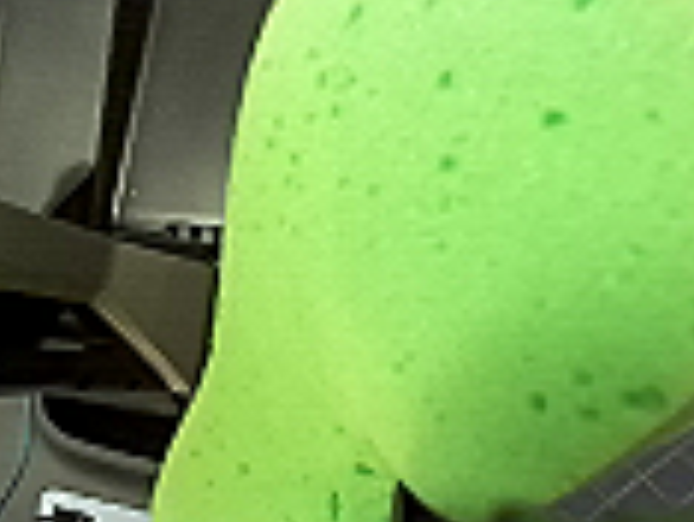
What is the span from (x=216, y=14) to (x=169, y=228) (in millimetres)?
200

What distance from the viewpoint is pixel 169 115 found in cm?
46.6

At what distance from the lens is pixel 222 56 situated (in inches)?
18.23

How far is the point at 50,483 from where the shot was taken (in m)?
0.445

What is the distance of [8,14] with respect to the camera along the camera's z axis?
1.546 ft

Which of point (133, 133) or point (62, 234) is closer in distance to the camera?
point (62, 234)

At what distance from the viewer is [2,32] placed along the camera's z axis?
472mm

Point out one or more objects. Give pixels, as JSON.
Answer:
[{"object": "bright green soft sponge", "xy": [501, 252]}]

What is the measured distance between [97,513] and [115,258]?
29.7 cm

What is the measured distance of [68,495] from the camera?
1.438ft

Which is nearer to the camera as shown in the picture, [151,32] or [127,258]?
[127,258]

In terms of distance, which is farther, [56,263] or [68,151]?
[68,151]

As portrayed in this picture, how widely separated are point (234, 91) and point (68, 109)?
0.479 feet

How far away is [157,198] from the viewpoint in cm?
45.8

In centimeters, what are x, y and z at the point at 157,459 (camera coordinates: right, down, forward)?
(-14.5, 15.2, 39.4)

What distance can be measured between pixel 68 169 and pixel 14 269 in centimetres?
28.7

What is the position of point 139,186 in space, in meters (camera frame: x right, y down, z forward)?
(-0.186, -0.066, 0.464)

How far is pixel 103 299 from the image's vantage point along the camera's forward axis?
9.56 inches
